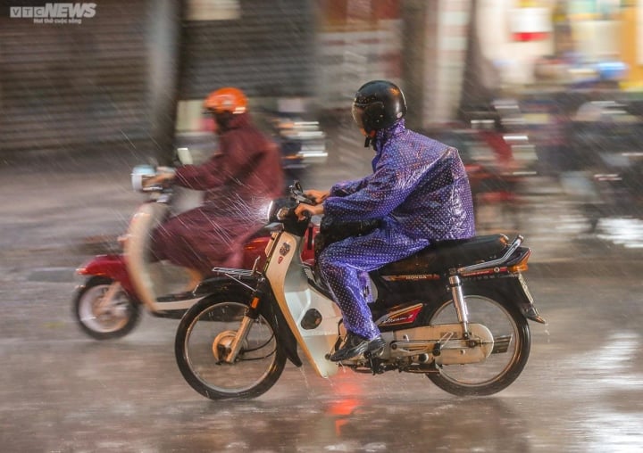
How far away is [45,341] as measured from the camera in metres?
12.6

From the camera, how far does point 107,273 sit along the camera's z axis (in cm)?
1241

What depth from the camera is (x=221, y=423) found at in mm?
9615

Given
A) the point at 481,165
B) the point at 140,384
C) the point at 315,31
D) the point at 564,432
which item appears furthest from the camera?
the point at 315,31

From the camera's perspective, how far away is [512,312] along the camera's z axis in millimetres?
9817

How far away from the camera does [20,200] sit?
77.2 ft

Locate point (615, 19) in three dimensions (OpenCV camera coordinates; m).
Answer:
(3.33, -2.35, 20.62)

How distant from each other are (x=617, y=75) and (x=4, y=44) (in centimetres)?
1296

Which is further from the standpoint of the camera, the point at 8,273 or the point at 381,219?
the point at 8,273

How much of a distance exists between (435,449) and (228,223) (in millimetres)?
3914

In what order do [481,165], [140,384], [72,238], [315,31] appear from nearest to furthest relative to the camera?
[140,384] → [481,165] → [72,238] → [315,31]

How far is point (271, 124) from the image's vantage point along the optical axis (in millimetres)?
16819

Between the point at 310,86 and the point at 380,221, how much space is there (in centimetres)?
1969

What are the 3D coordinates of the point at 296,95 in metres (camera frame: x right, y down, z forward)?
(-0.41, -2.13, 29.58)

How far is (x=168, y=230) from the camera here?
12455 millimetres

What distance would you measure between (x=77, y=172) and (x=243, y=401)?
1807 centimetres

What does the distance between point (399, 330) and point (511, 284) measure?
66 cm

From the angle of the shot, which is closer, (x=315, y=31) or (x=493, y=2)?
(x=493, y=2)

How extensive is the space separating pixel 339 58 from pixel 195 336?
14474mm

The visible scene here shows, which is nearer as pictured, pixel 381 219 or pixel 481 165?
pixel 381 219

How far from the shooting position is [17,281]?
51.8 ft

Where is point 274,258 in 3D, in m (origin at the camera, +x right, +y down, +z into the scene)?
(-0.26, 0.17, 9.91)

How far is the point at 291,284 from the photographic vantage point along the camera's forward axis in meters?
9.89
